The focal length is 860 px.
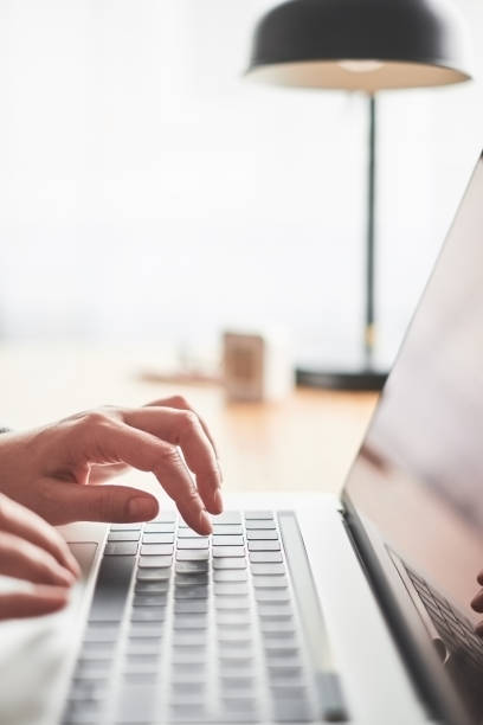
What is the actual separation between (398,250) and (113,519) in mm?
1449

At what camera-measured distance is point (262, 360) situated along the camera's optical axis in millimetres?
1202

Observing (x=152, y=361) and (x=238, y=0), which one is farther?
(x=238, y=0)

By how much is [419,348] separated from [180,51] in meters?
1.43

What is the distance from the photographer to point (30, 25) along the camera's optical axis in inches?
77.1

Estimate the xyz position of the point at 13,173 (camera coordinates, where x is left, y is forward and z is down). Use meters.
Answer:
(0.53, 2.00, -0.44)

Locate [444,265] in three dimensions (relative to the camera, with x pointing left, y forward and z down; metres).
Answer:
(-0.17, 0.72, -0.08)

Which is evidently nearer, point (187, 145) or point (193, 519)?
point (193, 519)

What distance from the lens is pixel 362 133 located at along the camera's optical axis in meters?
1.91

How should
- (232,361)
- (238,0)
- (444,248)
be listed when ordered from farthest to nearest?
(238,0) → (232,361) → (444,248)

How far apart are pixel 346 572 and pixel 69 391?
74 cm

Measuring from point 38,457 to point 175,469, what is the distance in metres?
0.11

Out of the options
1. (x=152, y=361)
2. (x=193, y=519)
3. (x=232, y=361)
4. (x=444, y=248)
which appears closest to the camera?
(x=193, y=519)

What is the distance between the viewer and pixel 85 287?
2037 millimetres

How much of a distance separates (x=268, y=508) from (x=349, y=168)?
1335 millimetres

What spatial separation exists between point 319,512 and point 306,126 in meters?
1.37

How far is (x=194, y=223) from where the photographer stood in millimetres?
2002

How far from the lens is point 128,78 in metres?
1.95

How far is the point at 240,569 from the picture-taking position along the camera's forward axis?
22.9 inches

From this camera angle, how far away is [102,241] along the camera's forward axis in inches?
79.4

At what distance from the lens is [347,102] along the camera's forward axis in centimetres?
137

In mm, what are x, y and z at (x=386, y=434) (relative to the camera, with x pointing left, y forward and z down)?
(-124, 738, 61)

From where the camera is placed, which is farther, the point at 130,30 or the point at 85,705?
the point at 130,30
